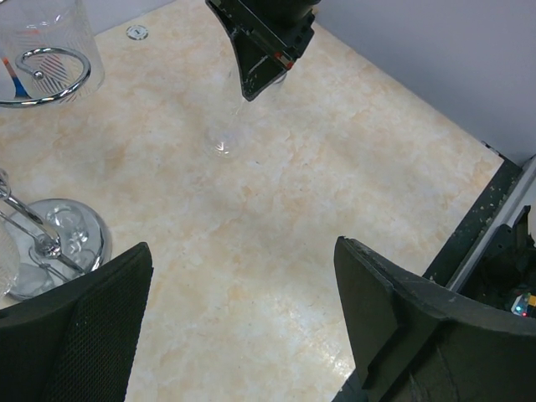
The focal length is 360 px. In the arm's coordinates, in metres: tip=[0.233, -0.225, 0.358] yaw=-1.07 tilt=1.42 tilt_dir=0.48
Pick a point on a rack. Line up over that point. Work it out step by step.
Rack: pixel (48, 250)
Going straight down, the gripper lands at: (210, 362)
Gap right in the image ≈ -0.209 m
Gap up in the image ≈ 0.117 m
Image right, in the arm's axes = (cos(yaw), sin(yaw)) = (cos(-1.07), sin(-1.07)) = (0.480, -0.877)
Image up, in the arm's axes = (-sin(yaw), cos(yaw)) = (0.877, 0.480)
Move = gap right · image right + gap up · image up = -0.209 · (0.480, -0.877) + 0.117 · (0.877, 0.480) = (0.002, 0.239) m
Target = tip + move = (0.233, -0.225) + (0.002, 0.239) = (0.235, 0.014) m
Length of the move = √(0.002² + 0.239²) = 0.239 m
Lined up before the move (within 0.02 m)? 0.239 ≥ 0.02, so no
